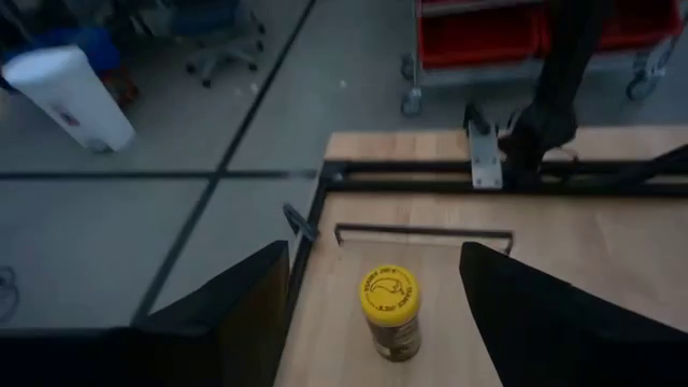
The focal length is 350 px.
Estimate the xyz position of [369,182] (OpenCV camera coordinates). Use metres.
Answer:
(0.045, -0.028, 0.688)

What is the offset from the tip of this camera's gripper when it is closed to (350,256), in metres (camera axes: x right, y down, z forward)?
(-0.002, 0.085, 0.496)

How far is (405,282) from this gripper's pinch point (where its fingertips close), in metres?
0.191

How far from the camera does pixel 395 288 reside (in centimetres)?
28.5

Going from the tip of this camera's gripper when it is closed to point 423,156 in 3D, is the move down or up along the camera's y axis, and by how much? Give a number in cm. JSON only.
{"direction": "up", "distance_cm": 10.2}

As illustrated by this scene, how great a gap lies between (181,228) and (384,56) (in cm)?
186.9

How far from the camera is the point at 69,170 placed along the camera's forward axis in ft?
7.715

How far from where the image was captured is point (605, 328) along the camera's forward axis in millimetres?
57

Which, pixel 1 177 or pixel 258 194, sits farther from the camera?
pixel 1 177

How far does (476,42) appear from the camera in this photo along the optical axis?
1771 mm

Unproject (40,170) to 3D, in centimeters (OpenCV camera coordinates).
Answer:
(-214.7, -18.3, 241.2)

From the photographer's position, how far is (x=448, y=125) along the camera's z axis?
1.984 metres

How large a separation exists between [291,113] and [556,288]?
2.374 metres

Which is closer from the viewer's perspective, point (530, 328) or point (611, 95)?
point (530, 328)

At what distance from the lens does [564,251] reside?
21.36 inches

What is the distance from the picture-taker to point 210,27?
2.576 metres

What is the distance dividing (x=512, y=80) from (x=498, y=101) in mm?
246

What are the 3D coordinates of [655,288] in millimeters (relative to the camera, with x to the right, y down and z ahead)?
(434, 129, 484)

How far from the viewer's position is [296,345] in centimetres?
51.8

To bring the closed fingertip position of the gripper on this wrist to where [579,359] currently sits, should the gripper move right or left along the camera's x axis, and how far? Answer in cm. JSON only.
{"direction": "right", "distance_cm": 3.1}

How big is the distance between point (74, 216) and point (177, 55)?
191.8cm

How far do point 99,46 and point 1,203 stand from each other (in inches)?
47.89

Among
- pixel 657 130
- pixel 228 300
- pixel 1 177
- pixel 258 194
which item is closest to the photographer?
pixel 228 300

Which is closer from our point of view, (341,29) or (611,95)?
(611,95)

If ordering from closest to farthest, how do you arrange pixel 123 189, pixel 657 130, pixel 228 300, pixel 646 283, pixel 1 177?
pixel 228 300, pixel 646 283, pixel 657 130, pixel 123 189, pixel 1 177

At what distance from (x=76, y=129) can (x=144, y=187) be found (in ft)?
2.383

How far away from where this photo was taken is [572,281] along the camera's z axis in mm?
511
